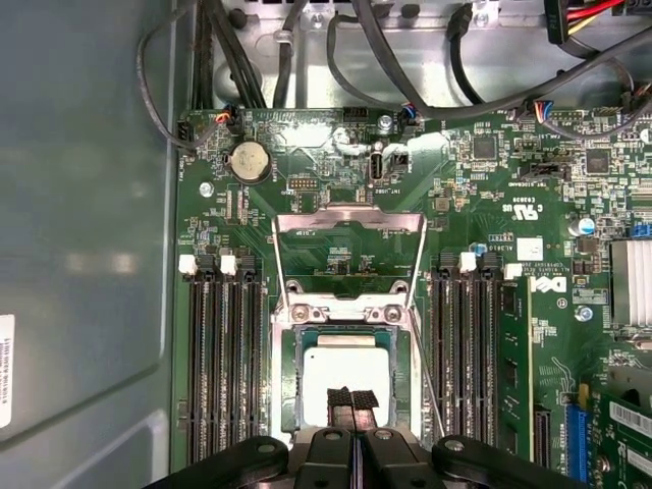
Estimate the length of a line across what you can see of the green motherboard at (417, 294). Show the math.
Actual size ≈ 22.4 cm
Opposite edges: (176, 288), (612, 300)
Apparent size = √((612 - 176)² + (300 - 288)²) = 436 px
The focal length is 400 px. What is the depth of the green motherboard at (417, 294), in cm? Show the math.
Distance = focal length × actual size / apparent size = 400 × 22.4 / 436 = 20.6 cm
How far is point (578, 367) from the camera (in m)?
0.20
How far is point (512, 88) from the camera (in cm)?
22.5
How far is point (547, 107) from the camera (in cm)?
19.1
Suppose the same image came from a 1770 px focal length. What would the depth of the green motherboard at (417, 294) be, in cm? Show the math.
Distance = focal length × actual size / apparent size = 1770 × 22.4 / 436 = 90.9 cm
